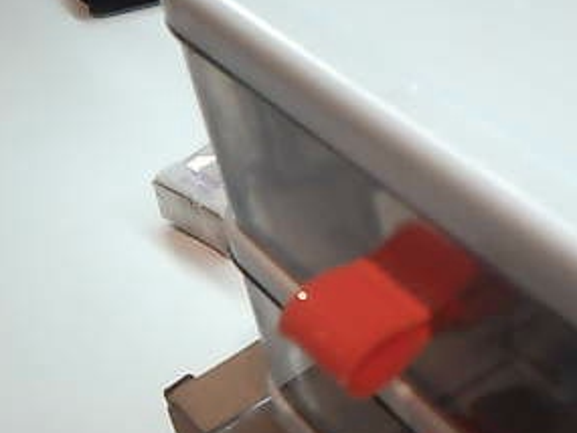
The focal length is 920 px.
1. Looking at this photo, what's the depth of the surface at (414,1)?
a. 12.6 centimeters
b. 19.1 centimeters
a
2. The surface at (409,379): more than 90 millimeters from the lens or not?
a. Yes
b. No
a
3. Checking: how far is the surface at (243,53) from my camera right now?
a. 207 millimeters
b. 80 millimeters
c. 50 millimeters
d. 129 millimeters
d
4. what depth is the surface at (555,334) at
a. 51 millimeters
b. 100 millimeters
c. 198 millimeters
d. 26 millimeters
b
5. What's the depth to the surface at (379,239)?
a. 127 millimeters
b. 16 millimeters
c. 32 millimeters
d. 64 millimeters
a
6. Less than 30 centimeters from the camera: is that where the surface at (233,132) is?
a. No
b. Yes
b
